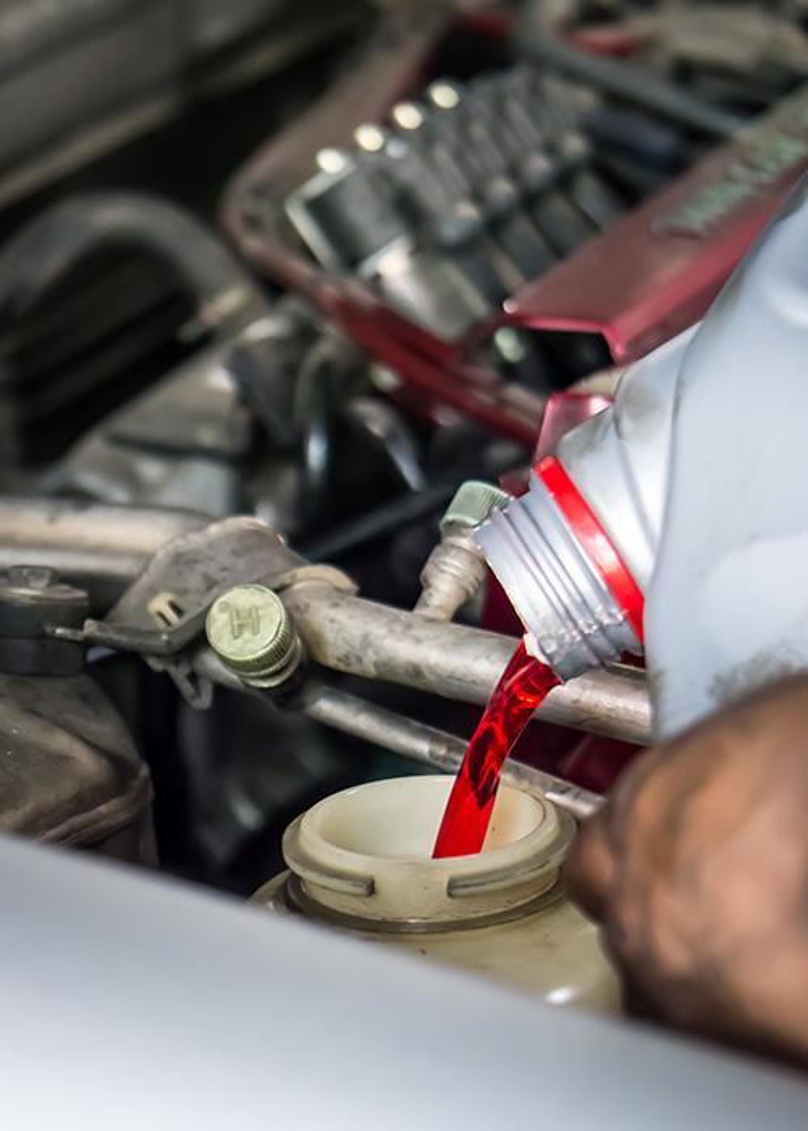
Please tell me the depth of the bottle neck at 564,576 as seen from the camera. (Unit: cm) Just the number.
44.5

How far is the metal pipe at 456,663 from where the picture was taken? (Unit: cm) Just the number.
51.0

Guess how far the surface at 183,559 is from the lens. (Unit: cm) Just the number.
57.1

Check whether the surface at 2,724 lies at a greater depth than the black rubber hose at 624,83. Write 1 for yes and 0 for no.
0

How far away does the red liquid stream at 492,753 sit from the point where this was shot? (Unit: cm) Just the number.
48.8

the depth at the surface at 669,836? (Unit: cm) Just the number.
36.3

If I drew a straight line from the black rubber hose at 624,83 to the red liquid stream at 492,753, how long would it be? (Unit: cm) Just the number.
53.9

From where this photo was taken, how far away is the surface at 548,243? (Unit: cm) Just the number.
91.6

